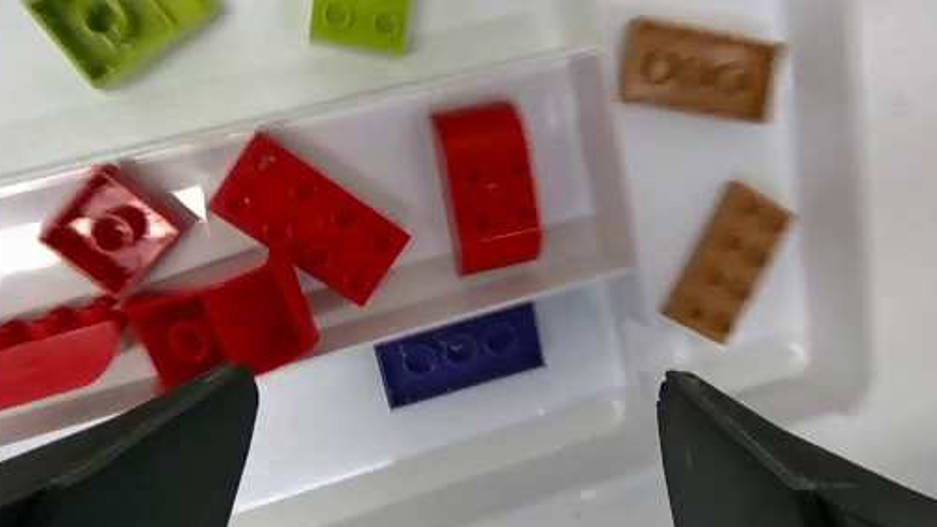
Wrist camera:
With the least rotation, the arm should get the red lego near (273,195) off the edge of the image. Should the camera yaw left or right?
right
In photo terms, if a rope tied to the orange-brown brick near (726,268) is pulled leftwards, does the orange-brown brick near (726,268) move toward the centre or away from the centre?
toward the centre
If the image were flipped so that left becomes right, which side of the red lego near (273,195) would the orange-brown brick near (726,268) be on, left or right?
left
